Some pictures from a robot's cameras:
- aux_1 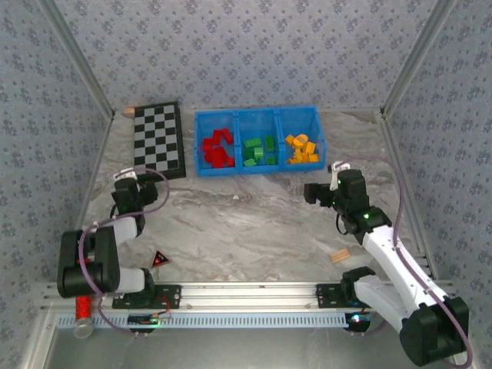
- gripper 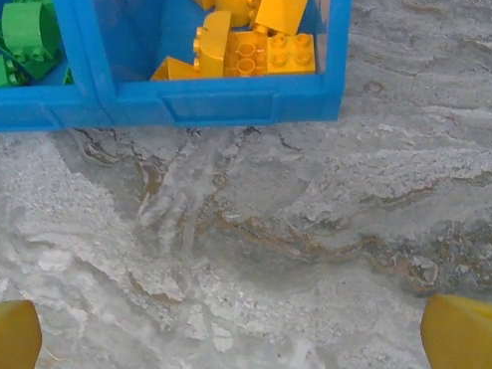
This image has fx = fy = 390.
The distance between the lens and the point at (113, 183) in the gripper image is 11.0 inches.
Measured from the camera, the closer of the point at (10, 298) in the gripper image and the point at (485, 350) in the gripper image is the point at (485, 350) in the gripper image.
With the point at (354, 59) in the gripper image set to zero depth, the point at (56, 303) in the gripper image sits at -2.3 inches.
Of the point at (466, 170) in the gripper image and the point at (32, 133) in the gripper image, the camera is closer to the point at (466, 170) in the gripper image.
